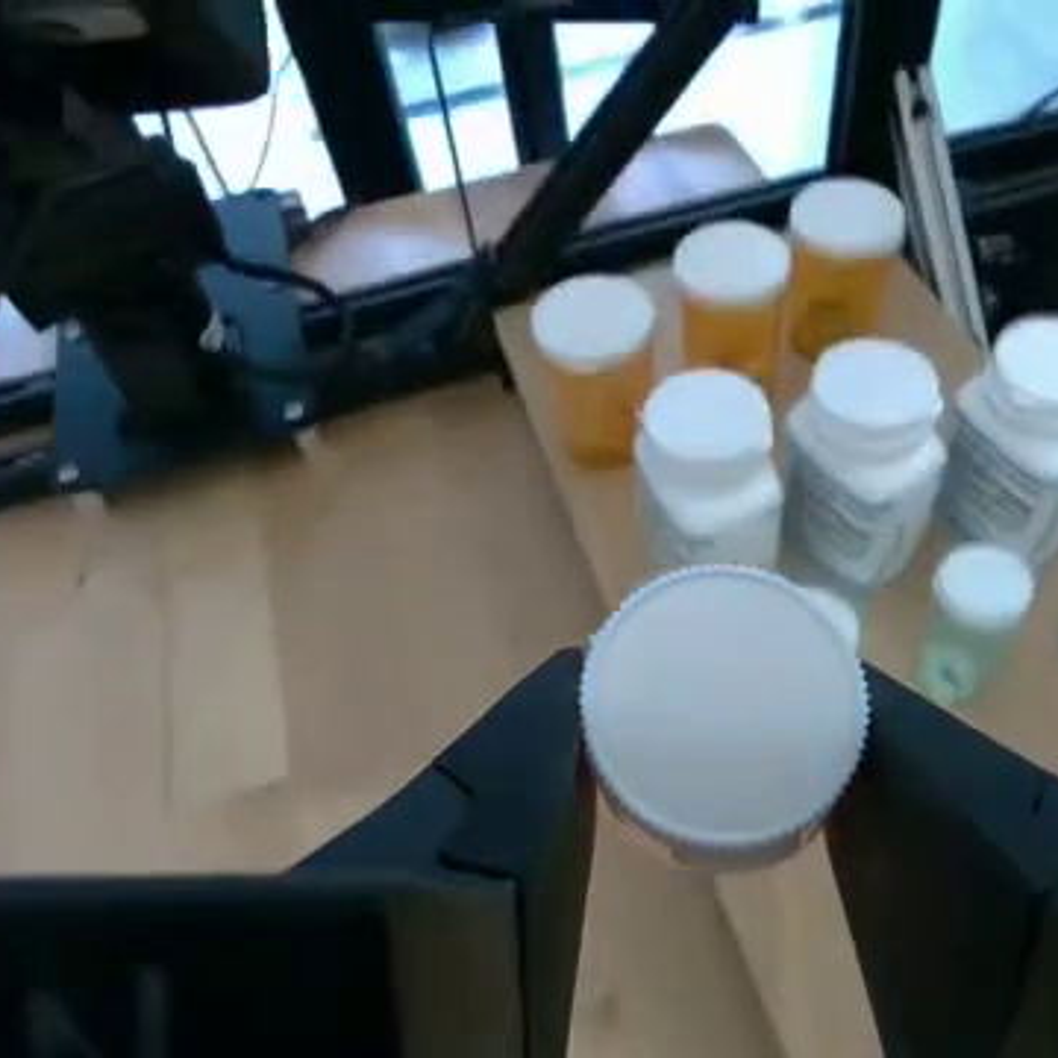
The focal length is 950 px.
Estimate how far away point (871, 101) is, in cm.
44.9
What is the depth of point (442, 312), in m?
0.475
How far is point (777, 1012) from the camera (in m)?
0.267
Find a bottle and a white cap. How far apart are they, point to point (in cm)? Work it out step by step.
Bottle: pixel (1035, 439), depth ≈ 30.2 cm
White cap: pixel (721, 674), depth ≈ 8.7 cm
Difference in the image plane ≈ 12.9 cm
Depth difference = 30.2 − 8.7 = 21.5 cm
Total distance = √(difference in the image plane² + depth difference²) = √(12.9² + 21.5²) = 25.1 cm
